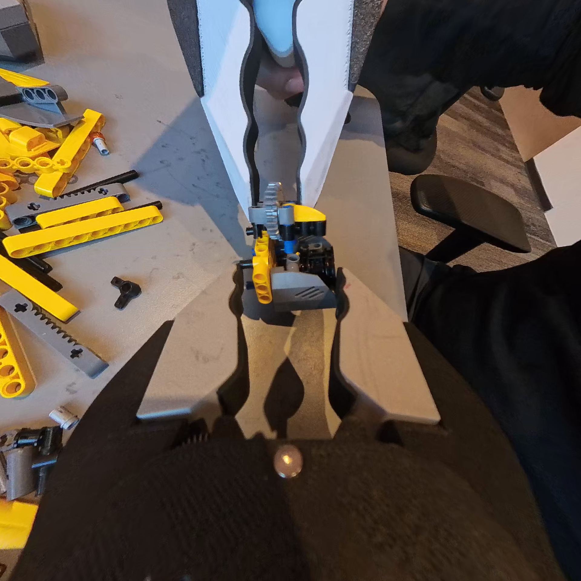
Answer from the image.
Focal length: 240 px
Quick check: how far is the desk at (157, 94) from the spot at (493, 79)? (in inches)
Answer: 12.4
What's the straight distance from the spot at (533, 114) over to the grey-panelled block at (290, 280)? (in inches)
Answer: 143.9
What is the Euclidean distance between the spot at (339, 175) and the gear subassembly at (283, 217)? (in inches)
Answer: 5.7
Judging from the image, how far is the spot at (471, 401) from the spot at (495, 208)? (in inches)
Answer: 18.7
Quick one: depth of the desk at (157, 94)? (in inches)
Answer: 7.6
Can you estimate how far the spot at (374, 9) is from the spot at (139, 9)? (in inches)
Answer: 9.7
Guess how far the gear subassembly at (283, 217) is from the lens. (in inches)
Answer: 4.9
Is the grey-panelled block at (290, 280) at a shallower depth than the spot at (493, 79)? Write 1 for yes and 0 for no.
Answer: 1
